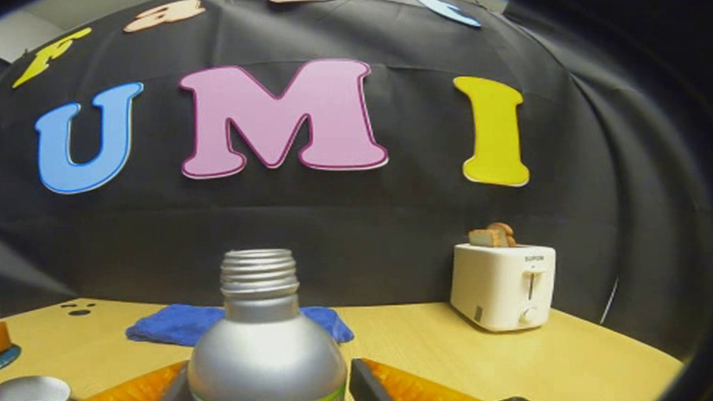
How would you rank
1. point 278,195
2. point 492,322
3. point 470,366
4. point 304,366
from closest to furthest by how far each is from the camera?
point 304,366 < point 470,366 < point 492,322 < point 278,195

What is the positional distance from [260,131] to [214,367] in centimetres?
50.3

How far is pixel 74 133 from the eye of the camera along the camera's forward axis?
414 mm

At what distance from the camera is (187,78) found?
1.624 ft

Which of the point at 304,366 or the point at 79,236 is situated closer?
the point at 304,366

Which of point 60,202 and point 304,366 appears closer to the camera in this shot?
point 304,366

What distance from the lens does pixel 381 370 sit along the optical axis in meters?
0.124

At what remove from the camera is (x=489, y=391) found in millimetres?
231

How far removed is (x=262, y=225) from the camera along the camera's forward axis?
522 millimetres

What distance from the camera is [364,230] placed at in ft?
1.822

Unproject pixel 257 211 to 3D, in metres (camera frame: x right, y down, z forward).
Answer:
(-0.180, 0.021, 0.519)

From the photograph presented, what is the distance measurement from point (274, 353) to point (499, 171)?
62.9 cm

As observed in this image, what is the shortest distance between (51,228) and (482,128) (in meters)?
0.991

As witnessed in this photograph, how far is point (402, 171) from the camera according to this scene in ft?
1.848

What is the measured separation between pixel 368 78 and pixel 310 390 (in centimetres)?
60.0

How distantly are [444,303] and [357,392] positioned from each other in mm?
522

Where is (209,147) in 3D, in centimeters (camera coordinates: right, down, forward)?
(-26.3, -12.4, 49.7)

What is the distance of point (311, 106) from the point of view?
21.15 inches

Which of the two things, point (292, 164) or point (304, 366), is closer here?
point (304, 366)

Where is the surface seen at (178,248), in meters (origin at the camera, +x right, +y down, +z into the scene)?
(-0.345, 0.097, 0.491)

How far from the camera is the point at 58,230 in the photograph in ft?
1.316

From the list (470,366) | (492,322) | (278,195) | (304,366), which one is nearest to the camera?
(304,366)

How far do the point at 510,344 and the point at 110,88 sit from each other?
91.2 cm
